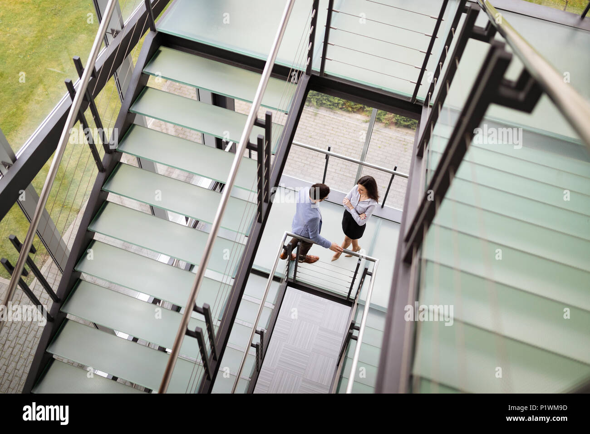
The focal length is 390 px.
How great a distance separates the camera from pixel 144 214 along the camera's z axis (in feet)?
9.95

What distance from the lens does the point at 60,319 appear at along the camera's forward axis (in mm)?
2910

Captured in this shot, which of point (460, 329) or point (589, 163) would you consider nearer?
point (460, 329)

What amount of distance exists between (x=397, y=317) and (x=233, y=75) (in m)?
2.41

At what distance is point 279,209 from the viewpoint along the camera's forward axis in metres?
5.12

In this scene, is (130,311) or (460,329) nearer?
(460,329)

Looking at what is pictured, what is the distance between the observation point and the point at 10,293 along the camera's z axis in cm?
203

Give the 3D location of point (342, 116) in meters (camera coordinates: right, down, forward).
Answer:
(0.60, -1.26, 4.93)

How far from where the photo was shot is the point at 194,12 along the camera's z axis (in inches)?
132

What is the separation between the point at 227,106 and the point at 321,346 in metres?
3.28

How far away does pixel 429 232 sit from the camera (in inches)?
57.1

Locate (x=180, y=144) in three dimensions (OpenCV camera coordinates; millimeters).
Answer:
(-889, -561, 3061)

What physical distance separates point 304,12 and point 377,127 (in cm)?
172

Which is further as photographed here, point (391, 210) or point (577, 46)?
point (391, 210)

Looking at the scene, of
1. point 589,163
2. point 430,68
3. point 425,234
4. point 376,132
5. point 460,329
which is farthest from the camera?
point 376,132

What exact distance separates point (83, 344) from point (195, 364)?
0.90m

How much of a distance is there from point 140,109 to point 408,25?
2.38 m

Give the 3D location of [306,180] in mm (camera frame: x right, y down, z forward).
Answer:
(159, -501, 5410)

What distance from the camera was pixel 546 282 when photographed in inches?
68.6

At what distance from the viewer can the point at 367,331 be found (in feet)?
15.9

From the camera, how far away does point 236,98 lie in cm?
305

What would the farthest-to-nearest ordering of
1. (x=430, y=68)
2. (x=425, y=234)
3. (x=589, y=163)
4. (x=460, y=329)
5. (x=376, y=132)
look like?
(x=376, y=132), (x=430, y=68), (x=589, y=163), (x=425, y=234), (x=460, y=329)

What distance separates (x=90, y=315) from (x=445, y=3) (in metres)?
3.12
